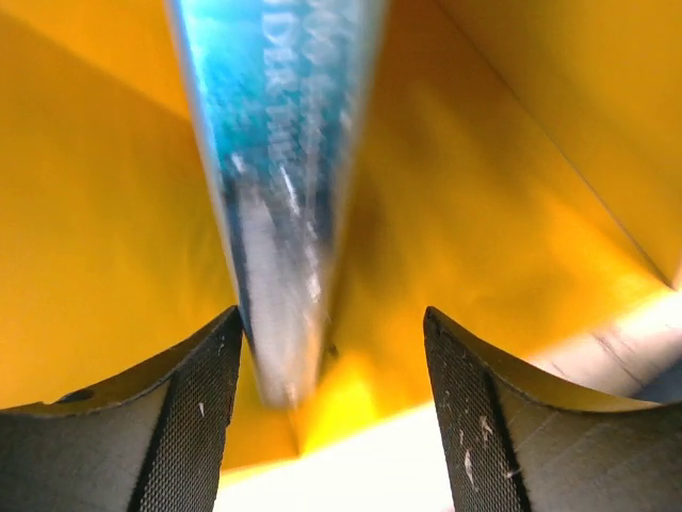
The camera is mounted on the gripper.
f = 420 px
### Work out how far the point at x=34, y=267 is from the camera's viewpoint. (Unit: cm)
~14.5 centimeters

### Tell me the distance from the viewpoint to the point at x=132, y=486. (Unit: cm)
~6.8 centimeters

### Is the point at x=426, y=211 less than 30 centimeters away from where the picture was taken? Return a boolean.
true

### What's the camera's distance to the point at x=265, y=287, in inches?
~4.0 inches

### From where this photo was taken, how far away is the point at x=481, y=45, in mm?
~194 millimeters

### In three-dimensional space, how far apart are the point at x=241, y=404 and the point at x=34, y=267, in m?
~0.098 meters

